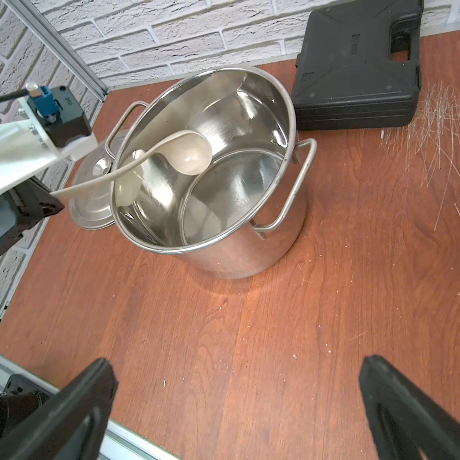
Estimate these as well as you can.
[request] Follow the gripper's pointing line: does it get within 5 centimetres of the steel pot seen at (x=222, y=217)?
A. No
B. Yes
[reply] A
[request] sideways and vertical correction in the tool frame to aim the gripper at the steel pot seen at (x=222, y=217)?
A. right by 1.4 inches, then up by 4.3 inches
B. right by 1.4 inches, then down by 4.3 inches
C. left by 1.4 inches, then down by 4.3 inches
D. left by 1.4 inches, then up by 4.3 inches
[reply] C
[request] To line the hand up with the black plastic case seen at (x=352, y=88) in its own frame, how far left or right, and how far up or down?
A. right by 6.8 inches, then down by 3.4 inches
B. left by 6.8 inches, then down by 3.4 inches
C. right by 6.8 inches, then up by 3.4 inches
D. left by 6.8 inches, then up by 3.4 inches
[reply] C
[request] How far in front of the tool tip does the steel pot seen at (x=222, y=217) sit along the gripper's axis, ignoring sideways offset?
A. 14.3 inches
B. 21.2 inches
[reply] A
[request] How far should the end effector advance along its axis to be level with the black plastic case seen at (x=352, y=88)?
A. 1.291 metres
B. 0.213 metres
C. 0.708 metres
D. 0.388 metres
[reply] D
